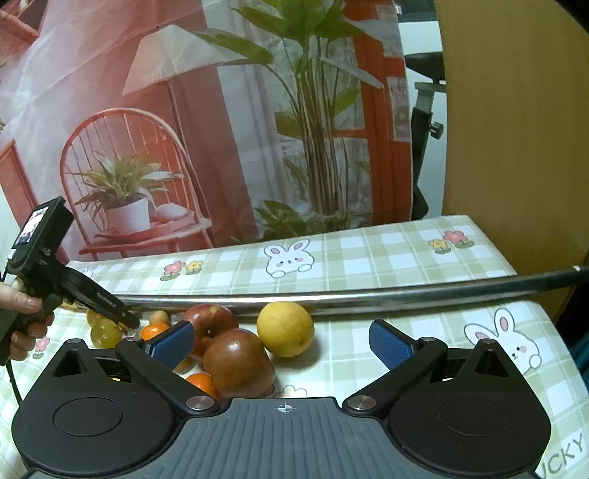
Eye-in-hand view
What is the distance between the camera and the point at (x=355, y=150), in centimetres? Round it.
It's roughly 56 cm from the lens.

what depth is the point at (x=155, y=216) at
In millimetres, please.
That's 657 mm.

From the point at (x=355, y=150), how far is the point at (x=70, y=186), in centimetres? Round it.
Around 76 cm, point to point.

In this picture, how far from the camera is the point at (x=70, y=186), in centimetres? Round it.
Roughly 58 cm from the viewpoint.

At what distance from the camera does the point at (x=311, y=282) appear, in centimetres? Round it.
The point at (x=311, y=282) sits about 37 cm away.

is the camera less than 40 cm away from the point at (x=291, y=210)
no

